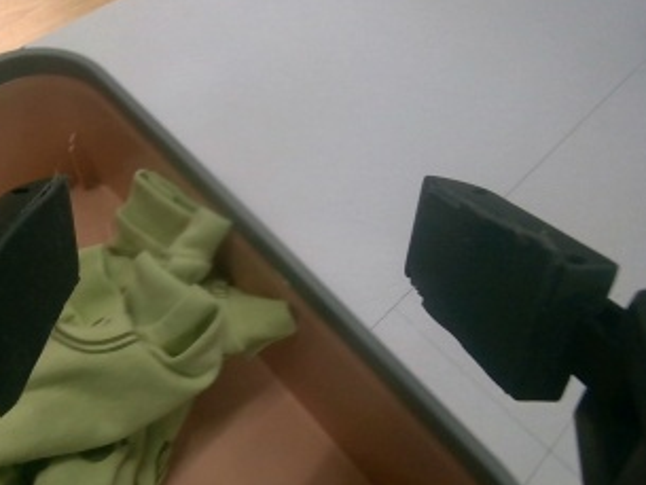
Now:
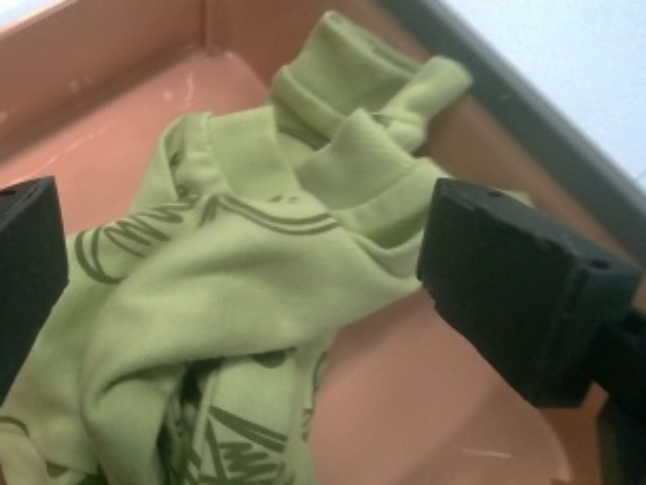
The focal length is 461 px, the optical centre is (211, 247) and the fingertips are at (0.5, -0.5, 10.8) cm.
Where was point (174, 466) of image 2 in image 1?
out of view
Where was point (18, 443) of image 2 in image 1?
out of view
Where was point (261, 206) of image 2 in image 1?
[76, 331]
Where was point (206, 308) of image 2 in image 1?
[24, 419]
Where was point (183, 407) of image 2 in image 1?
out of view
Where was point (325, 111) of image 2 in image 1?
[148, 241]
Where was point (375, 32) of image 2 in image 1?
[174, 184]
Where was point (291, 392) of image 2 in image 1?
[108, 483]
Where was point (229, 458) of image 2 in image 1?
out of view
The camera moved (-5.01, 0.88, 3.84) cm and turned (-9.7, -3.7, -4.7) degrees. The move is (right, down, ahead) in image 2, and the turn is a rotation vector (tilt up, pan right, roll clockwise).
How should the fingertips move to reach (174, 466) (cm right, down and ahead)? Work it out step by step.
In image 1: out of view, so can't triangulate
Depth: about 12.1 cm
Right of the camera = (x - centre x) * depth / focal length = (174 - 211) * 12.1 / 461 = -1.0 cm
Down from the camera = (y - centre y) * depth / focal length = (466 - 247) * 12.1 / 461 = 5.7 cm
From the fingertips = (right, down, depth) - fingertips = (-1.0, 5.7, 12.1) - (0.5, -0.5, 10.8) = (-1.5, 6.2, 1.3) cm
Between the fingers? no
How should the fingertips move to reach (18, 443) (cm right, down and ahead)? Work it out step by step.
In image 1: out of view, so can't triangulate
Depth: about 13.4 cm
Right of the camera = (x - centre x) * depth / focal length = (18 - 211) * 13.4 / 461 = -5.6 cm
Down from the camera = (y - centre y) * depth / focal length = (443 - 247) * 13.4 / 461 = 5.7 cm
From the fingertips = (right, down, depth) - fingertips = (-5.6, 5.7, 13.4) - (0.5, -0.5, 10.8) = (-6.1, 6.2, 2.6) cm
Between the fingers? no
